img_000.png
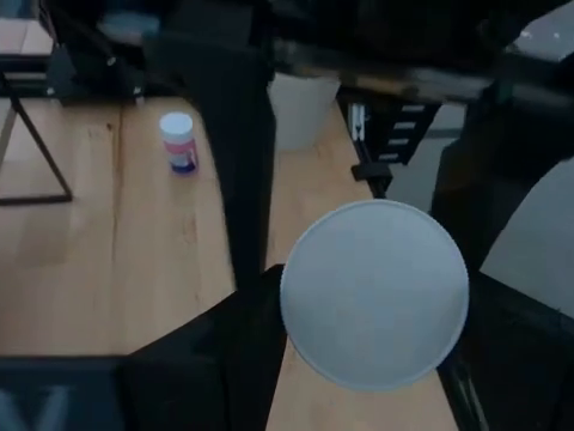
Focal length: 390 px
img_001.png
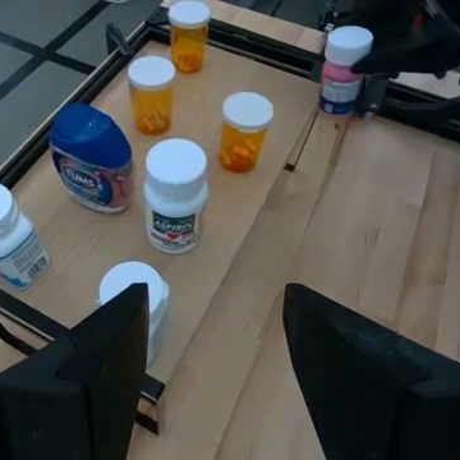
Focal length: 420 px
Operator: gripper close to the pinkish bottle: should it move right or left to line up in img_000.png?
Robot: left
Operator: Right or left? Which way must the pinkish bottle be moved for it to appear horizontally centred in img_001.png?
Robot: left
